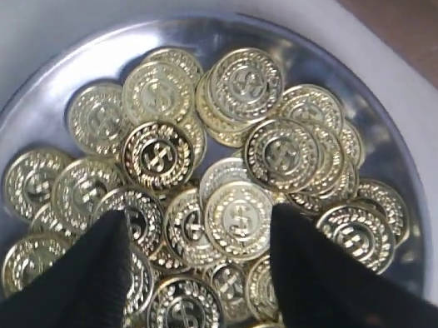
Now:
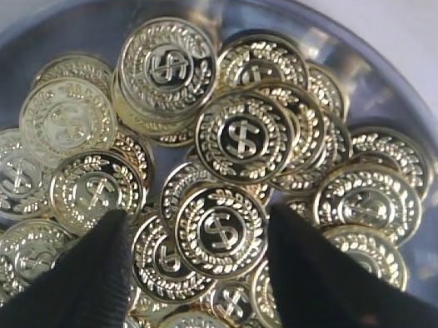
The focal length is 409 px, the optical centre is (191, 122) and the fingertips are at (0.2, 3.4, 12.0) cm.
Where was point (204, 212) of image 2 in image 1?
[233, 201]
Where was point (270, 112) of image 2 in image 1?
[308, 142]
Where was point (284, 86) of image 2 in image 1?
[324, 128]
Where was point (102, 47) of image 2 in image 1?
[203, 52]
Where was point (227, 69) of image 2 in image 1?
[287, 102]
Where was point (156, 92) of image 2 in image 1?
[231, 98]
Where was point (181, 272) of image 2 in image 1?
[200, 241]
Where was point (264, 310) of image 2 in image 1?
[252, 296]
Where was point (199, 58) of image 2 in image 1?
[271, 86]
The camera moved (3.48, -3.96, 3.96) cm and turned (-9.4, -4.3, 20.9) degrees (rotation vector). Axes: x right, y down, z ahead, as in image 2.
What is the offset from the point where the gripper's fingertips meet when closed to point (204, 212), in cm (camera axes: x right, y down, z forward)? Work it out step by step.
Same point in image 1: (233, 201)
Lens distortion: small
With the camera's turn undone = (233, 201) rotated by (9.4, 4.3, -20.9) degrees = (276, 109)
Disparity in y = 109 - 212 = -103 px
Pixels from centre = 109 - 122 = -13 px
Depth = (focal length * move down - pixels from centre * move ahead) / disparity = (409 * (-3.96) - (-13) * 3.96) / (-103) = (-1619.64 - (-51.48)) / (-103) = -1568.16 / (-103) = 15.2 cm
Right of the camera = (x - centre x) * depth / focal length = (204 - 191) * 15.2 / 409 = 0.5 cm
Down from the camera = (y - centre y) * depth / focal length = (212 - 122) * 15.2 / 409 = 3.3 cm
From the fingertips = (right, down, depth) - fingertips = (0.5, 3.3, 15.2) - (0.2, 3.4, 12.0) = (0.3, -0.1, 3.2) cm
Between the fingers? no
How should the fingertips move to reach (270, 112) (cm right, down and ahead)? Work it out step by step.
Same point in image 1: (308, 142)
Lens distortion: small
With the camera's turn undone = (308, 142) rotated by (9.4, 4.3, -20.9) degrees = (330, 25)
Disparity in y = 25 - 112 = -87 px
Pixels from centre = 25 - 122 = -97 px
Depth = (focal length * move down - pixels from centre * move ahead) / disparity = (409 * (-3.96) - (-97) * 3.96) / (-87) = (-1619.64 - (-384.12)) / (-87) = -1235.52 / (-87) = 14.2 cm
Right of the camera = (x - centre x) * depth / focal length = (270 - 191) * 14.2 / 409 = 2.7 cm
Down from the camera = (y - centre y) * depth / focal length = (112 - 122) * 14.2 / 409 = -0.3 cm
From the fingertips = (right, down, depth) - fingertips = (2.7, -0.3, 14.2) - (0.2, 3.4, 12.0) = (2.5, -3.7, 2.2) cm
Between the fingers? no
